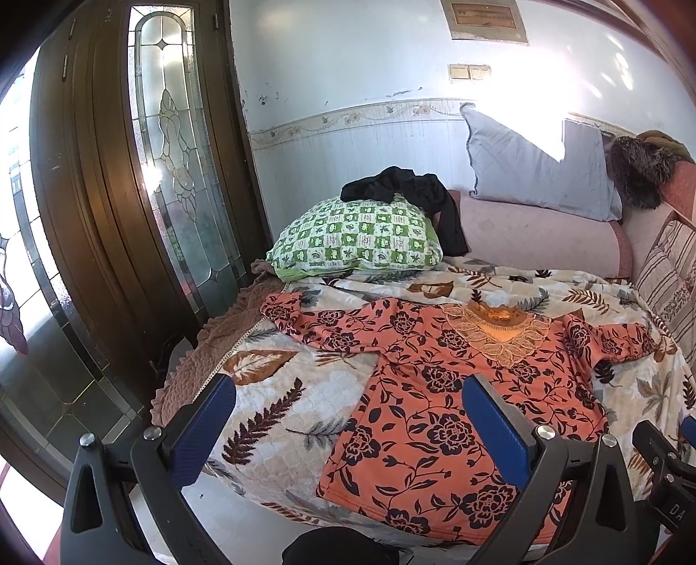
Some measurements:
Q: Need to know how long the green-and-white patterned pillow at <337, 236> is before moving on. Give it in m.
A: 0.496 m.
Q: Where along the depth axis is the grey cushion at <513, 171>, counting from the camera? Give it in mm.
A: 698 mm.
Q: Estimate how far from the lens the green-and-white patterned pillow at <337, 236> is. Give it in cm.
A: 73.5 cm.
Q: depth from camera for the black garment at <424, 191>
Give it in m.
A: 0.780 m.
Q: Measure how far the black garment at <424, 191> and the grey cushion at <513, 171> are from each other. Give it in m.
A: 0.337 m.
